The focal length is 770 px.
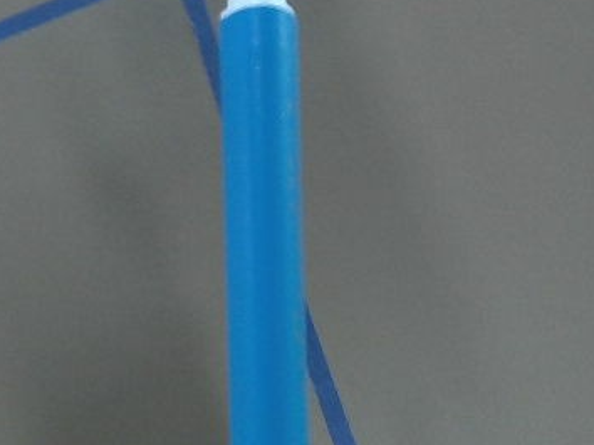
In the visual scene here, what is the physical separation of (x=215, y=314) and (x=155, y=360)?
0.124 feet

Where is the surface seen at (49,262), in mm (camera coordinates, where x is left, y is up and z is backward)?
(125, -20, -381)

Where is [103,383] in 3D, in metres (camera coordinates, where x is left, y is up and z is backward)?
(0.097, -0.081, -0.377)

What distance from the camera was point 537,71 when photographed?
1.258ft

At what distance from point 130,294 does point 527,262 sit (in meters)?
0.191

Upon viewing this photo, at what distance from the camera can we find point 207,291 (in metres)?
0.379

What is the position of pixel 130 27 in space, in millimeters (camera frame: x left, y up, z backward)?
(84, 99, -387)

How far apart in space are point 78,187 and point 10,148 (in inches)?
1.62

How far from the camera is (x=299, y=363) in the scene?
14.8cm

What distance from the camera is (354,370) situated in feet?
1.234

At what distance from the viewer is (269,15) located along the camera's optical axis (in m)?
0.147

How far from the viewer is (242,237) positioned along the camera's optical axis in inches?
5.75

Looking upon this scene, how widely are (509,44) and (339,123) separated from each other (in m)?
0.087

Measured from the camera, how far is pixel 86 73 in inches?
15.21

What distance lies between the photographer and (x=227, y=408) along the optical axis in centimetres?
37.2

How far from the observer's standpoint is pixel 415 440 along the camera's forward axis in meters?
0.374

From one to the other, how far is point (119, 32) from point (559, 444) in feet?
0.953

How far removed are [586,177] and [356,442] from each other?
0.165m
